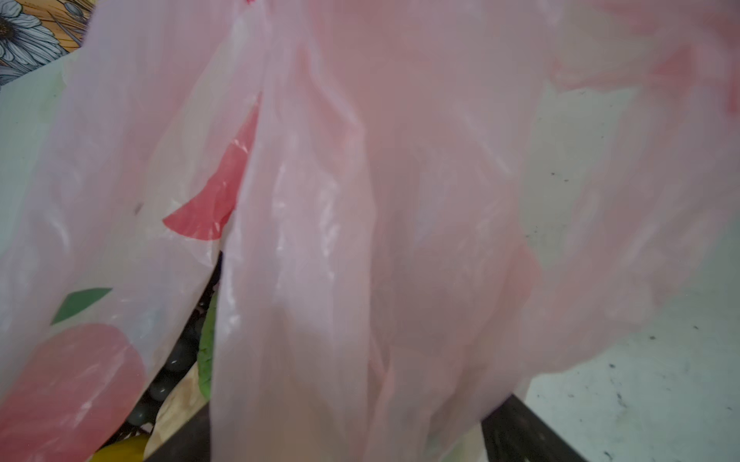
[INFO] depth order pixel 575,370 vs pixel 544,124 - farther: pixel 544,124
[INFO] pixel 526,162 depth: 158 mm
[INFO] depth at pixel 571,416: 135 mm
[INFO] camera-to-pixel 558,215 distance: 151 mm
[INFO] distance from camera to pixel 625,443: 127 mm
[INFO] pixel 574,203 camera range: 149 mm
